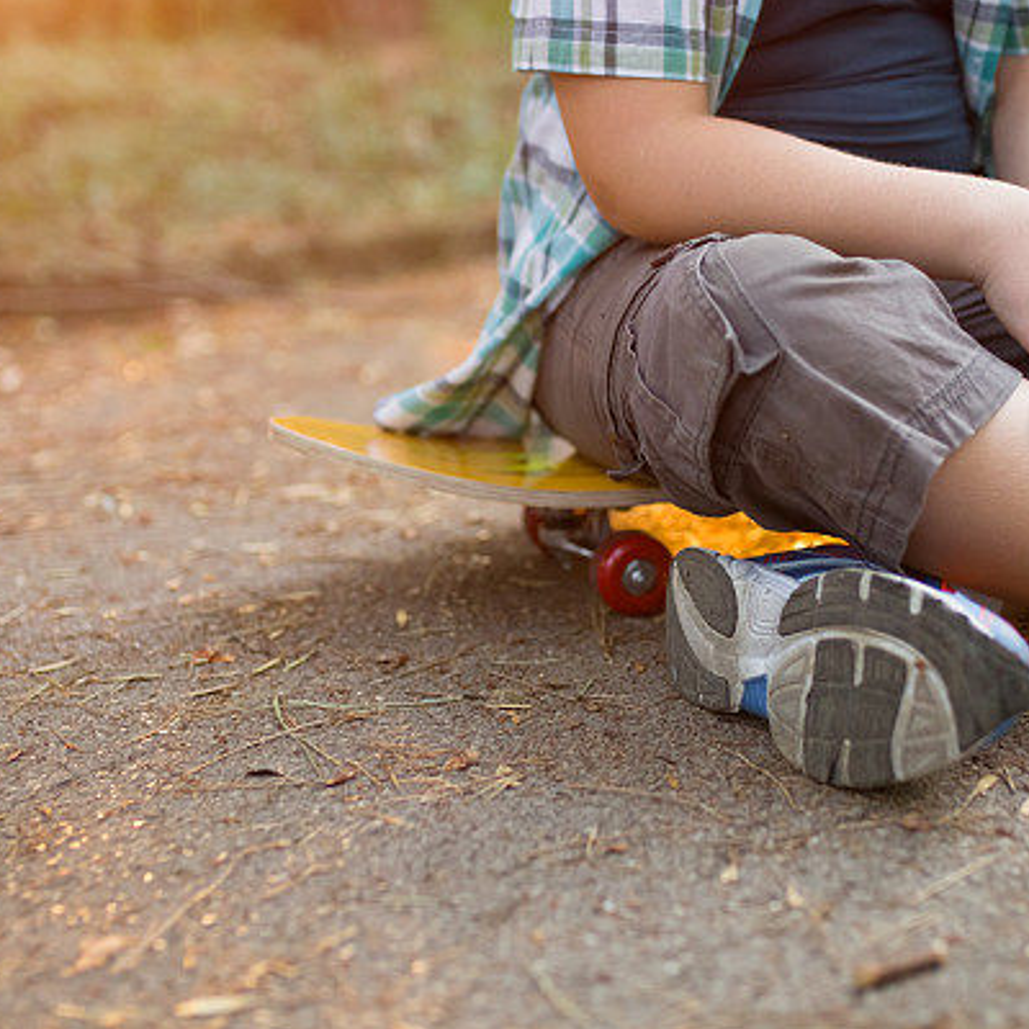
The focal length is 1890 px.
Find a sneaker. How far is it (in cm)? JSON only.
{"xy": [845, 662], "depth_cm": 104.5}
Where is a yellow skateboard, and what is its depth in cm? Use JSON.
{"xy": [551, 502], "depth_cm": 130.8}
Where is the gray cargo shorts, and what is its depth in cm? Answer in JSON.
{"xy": [922, 369], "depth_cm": 107.2}
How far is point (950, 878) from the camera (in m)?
0.995
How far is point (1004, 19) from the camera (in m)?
1.360
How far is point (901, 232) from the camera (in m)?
1.187
